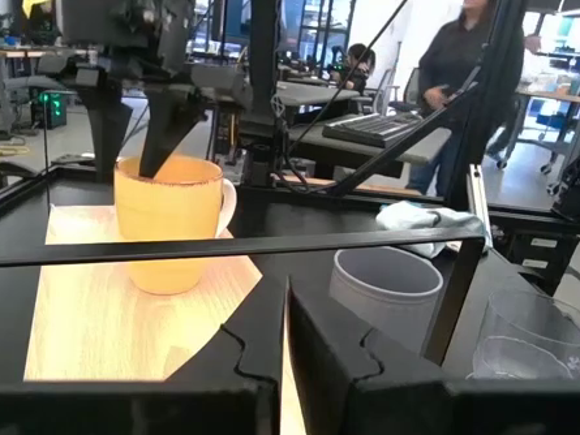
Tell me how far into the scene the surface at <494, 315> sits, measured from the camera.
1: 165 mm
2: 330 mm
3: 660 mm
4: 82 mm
2
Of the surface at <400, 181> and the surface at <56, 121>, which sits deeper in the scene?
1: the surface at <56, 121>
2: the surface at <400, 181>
1
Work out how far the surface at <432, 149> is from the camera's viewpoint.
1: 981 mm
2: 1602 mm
1
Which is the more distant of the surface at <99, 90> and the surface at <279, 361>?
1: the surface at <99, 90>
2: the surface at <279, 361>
1
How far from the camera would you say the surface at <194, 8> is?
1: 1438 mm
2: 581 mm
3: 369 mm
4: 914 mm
3
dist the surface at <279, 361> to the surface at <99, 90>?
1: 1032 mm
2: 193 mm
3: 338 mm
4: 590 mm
3
